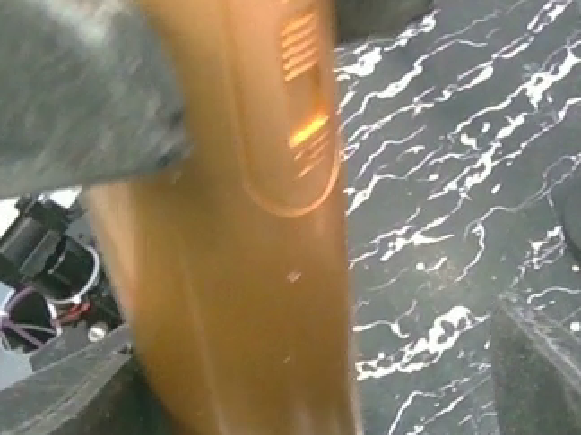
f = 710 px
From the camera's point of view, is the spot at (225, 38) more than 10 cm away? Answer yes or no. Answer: no
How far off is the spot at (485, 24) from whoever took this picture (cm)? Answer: Its depth is about 70.3 cm.
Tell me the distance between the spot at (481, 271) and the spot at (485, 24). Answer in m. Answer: approx 0.283 m
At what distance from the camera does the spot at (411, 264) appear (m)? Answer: Roughly 0.594 m.
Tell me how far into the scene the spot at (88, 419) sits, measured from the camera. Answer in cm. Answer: Maybe 9.0 cm.
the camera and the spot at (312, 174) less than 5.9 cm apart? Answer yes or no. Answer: no
